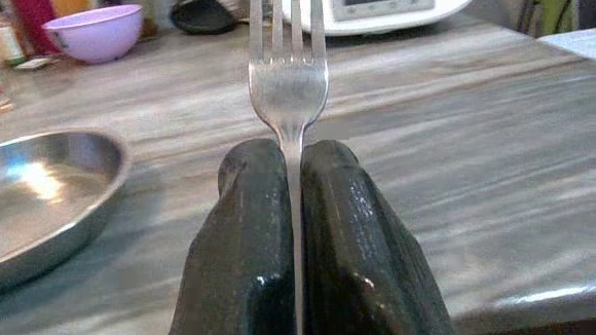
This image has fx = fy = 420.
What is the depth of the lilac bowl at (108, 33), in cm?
58.1
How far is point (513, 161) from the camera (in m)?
0.24
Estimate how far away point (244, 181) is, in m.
0.08
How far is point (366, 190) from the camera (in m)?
0.07
